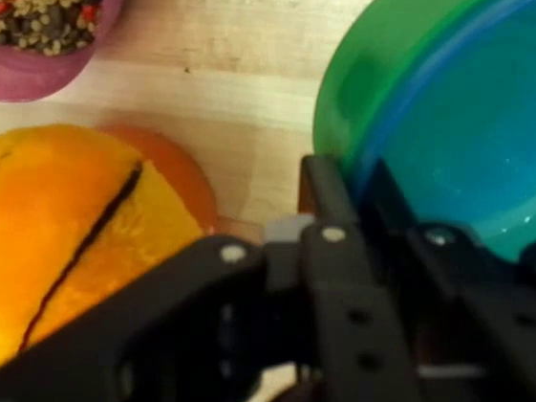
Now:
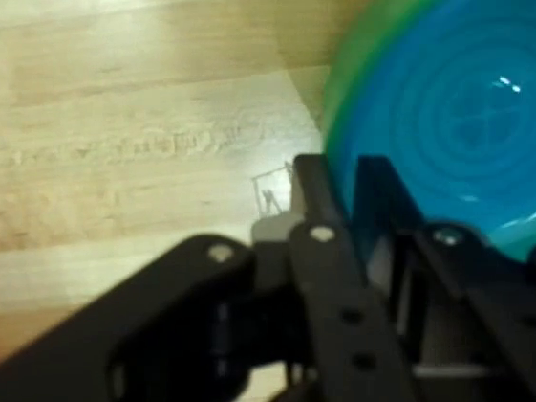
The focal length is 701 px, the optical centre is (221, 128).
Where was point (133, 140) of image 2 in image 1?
[332, 2]
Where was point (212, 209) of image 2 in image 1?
hidden
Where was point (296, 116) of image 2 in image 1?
hidden
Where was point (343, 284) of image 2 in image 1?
on the gripper
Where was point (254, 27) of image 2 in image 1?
out of view
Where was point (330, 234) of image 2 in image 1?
on the gripper
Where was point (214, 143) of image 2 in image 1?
hidden
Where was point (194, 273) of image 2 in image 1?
on the gripper
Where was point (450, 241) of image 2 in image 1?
on the gripper
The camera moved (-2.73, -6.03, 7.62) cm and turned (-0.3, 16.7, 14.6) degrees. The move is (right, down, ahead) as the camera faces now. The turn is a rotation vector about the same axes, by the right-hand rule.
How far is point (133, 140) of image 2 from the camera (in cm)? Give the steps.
Same point in image 1: (332, 2)
Lens distortion: small
Corrected for the turn = (332, 2) rotated by (0.3, -16.7, -14.6) degrees = (92, 0)
Parallax in y = 0 - 140 = -140 px
Pixels from centre = 0 - 128 = -128 px
Depth = (focal length · move down - pixels from centre · move ahead) / parallax = (701 · (-6.03) - (-128) · 7.62) / (-140) = (-4227.03 - (-975.36)) / (-140) = -3251.67 / (-140) = 23.2 cm
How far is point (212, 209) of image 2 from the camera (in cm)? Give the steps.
Same point in image 1: hidden, so can't triangulate
Depth ≈ 24.5 cm
